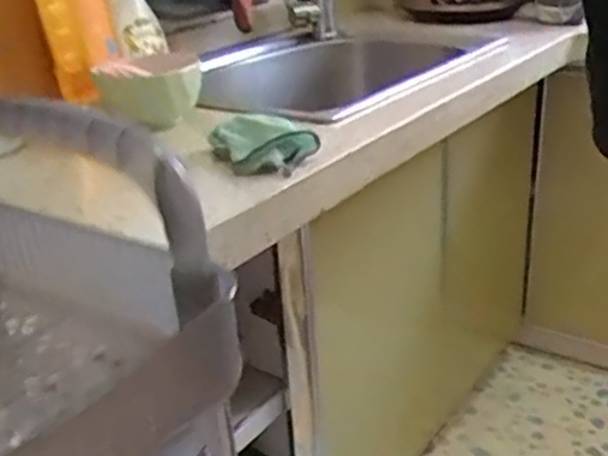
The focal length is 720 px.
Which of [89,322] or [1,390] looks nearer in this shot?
[1,390]

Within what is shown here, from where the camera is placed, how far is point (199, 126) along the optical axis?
0.967 m

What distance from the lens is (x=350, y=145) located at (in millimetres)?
787

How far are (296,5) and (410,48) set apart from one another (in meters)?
0.278

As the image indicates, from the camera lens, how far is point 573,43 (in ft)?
4.192

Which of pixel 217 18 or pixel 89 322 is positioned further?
pixel 217 18

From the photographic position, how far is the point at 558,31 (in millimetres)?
1247

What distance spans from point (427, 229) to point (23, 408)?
0.964 metres

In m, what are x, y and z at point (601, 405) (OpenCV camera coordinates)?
(0.626, 0.372, 1.511)

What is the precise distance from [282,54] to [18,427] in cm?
107.8

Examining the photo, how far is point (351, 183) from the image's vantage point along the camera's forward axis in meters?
0.791

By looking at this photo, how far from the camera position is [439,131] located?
0.923 metres

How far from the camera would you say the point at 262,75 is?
1257 mm

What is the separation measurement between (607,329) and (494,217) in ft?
1.281

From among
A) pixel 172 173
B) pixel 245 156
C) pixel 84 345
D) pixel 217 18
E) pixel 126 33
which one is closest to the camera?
pixel 172 173

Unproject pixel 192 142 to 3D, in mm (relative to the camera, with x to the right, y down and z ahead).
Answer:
(-146, -113, 951)

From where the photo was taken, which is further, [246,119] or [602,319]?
[602,319]

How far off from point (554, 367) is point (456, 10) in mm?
825

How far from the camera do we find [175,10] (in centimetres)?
114.2

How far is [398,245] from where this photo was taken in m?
1.159

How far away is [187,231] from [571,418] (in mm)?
1403

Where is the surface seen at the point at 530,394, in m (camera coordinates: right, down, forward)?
(0.500, 0.366, 1.586)

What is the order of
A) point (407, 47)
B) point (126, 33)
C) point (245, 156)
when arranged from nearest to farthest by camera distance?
point (245, 156) → point (126, 33) → point (407, 47)
